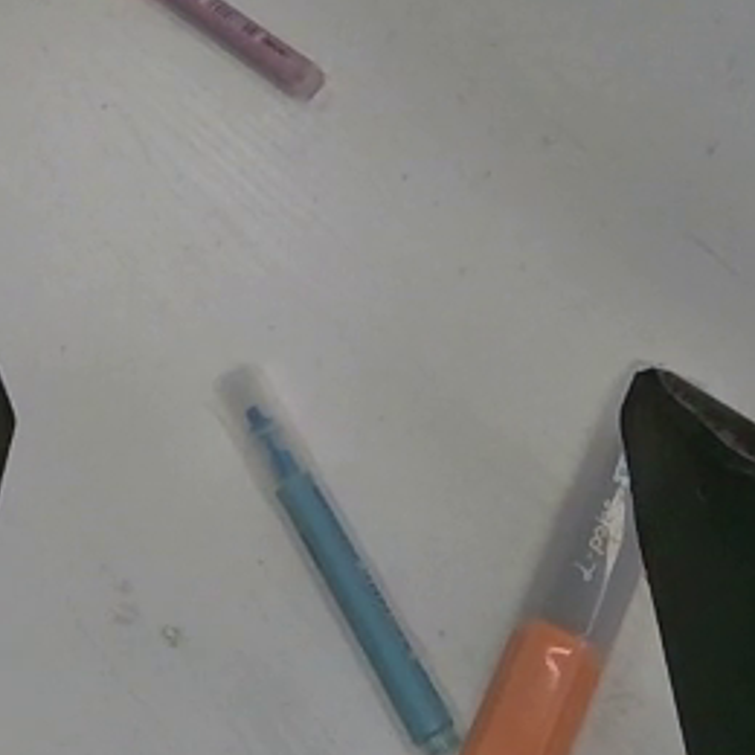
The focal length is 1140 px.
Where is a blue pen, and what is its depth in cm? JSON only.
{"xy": [347, 556], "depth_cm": 30.4}
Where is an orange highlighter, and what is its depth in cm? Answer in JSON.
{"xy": [550, 646], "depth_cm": 27.6}
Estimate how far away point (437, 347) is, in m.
0.33
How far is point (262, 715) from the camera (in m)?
0.30
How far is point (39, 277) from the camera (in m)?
0.37
